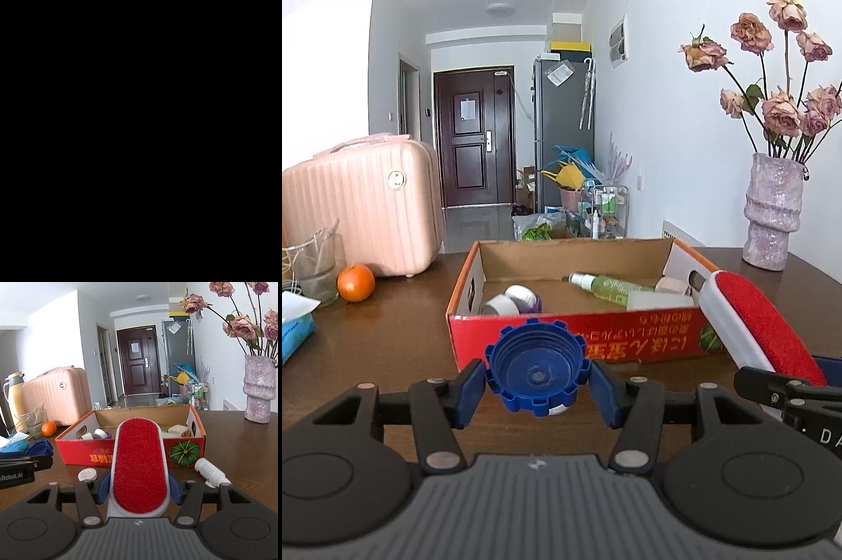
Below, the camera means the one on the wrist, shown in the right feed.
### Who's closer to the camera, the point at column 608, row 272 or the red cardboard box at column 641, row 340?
In the comparison between the point at column 608, row 272 and the red cardboard box at column 641, row 340, the closer to the camera is the red cardboard box at column 641, row 340.

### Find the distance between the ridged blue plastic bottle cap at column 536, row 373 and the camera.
From the lens, the ridged blue plastic bottle cap at column 536, row 373 is about 15.7 centimeters away.

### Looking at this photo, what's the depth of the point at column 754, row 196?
The point at column 754, row 196 sits 58.2 centimeters from the camera.

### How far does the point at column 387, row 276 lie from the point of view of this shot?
Along the camera's viewing axis, the point at column 387, row 276 is 52.7 centimeters out.

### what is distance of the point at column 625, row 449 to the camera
In camera coordinates, the point at column 625, row 449 has a depth of 6.4 centimeters.

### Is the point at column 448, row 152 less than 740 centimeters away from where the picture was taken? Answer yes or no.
Yes.

